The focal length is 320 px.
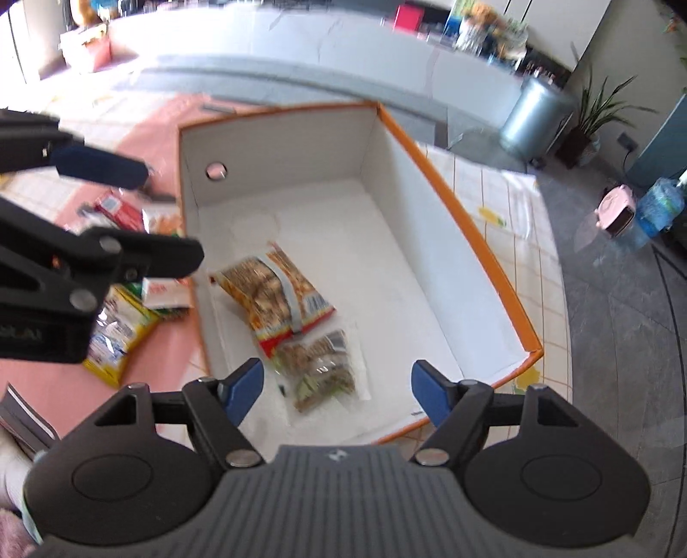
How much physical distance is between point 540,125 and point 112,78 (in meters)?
2.30

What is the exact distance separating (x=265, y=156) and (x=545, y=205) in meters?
1.29

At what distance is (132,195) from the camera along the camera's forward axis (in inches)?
13.18

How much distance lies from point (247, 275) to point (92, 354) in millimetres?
172

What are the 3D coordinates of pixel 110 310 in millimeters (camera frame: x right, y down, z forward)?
(-215, 19, 247)

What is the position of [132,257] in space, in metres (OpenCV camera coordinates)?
(-0.074, -0.012, 0.097)

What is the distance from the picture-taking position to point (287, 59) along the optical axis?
1.35m

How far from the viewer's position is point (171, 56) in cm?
136.7

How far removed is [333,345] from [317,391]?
42 mm

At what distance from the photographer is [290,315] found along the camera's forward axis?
0.865 feet

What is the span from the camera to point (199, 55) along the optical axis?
136.5 centimetres

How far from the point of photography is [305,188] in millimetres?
375

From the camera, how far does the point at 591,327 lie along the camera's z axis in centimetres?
87.8

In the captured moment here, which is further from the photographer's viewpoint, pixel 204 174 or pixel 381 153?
pixel 381 153

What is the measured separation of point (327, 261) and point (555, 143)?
179.3 centimetres

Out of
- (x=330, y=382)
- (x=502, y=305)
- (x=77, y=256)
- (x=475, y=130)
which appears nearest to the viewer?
(x=77, y=256)

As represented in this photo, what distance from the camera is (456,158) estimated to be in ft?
1.54

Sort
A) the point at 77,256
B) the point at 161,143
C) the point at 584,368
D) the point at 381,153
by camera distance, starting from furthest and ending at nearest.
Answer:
the point at 584,368 > the point at 161,143 > the point at 381,153 > the point at 77,256

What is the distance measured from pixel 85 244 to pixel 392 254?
307 mm

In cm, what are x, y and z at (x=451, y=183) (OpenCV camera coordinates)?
(16.2, -15.5, 43.0)

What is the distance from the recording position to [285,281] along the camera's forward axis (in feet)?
0.87

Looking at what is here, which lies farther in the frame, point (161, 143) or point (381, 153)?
point (161, 143)

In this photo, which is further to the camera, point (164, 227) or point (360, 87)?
point (360, 87)
